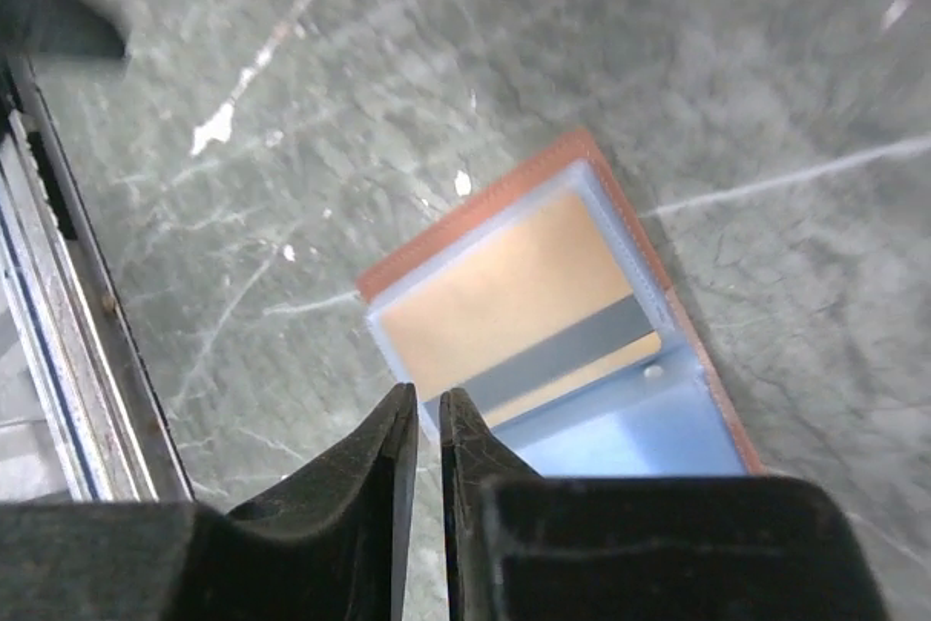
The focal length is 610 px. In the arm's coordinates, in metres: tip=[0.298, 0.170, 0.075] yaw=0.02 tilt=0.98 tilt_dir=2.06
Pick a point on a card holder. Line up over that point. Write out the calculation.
Card holder: at (534, 301)
Where the gripper would land: (536, 369)
Offset right in the picture ≈ -0.001 m
Offset up in the picture ≈ 0.022 m
Picture right, in the arm's axes = (cos(yaw), sin(yaw)) = (cos(0.02), sin(0.02)) = (1.000, 0.020)
Picture up, in the arm's axes = (-sin(yaw), cos(yaw)) = (-0.020, 1.000)
Move = offset right × picture right + offset up × picture up = -0.001 × (1.000, 0.020) + 0.022 × (-0.020, 1.000) = (-0.001, 0.022) m
Target = tip + move = (0.298, 0.170) + (-0.001, 0.022) = (0.297, 0.192) m
Distance to move = √((-0.001)² + 0.022²) = 0.022 m
Lined up before the move (within 0.02 m)? 0.022 ≥ 0.02, so no
